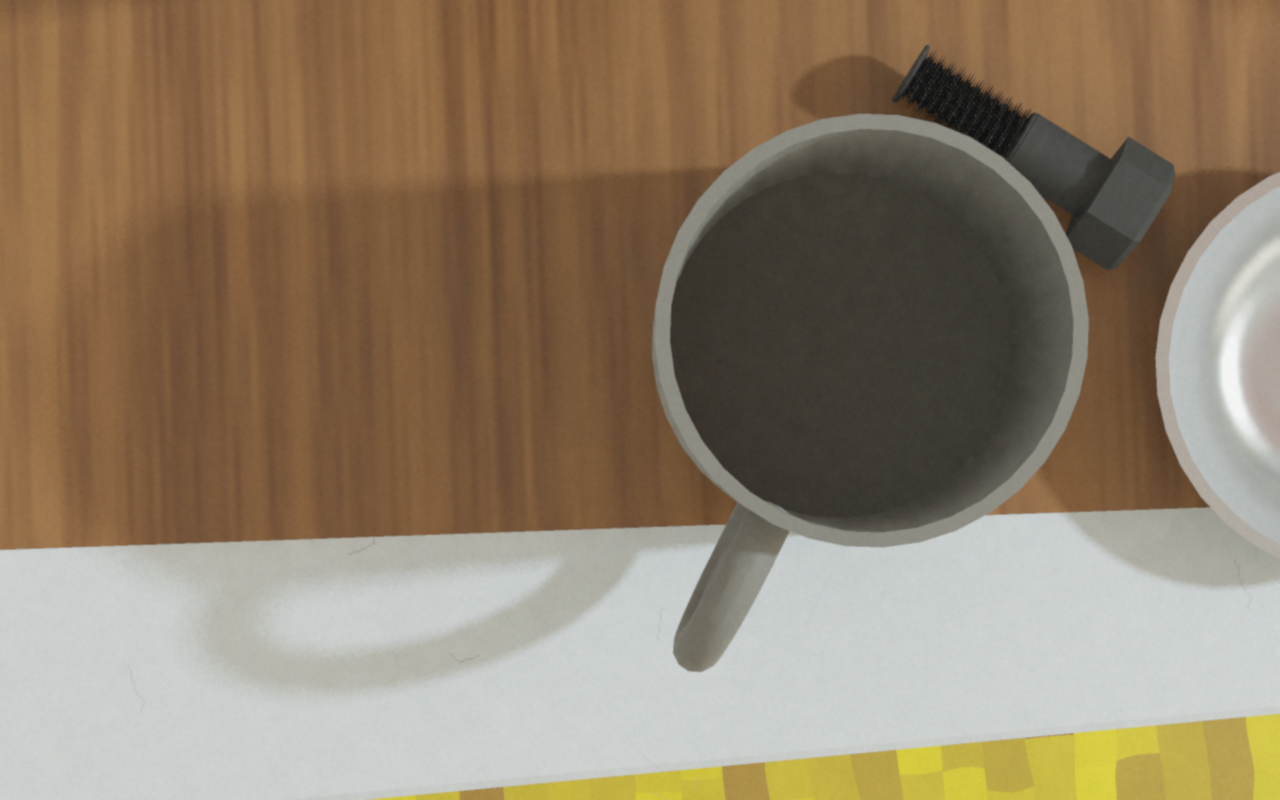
The camera sees the bolt located at 1051,160 at a depth of twenty-six inches.
The z-distance from the camera to the point at 1185,276 is twenty-six inches.
Taking depth into account, the bolt located at 1051,160 and the point at 904,279 are two inches apart.
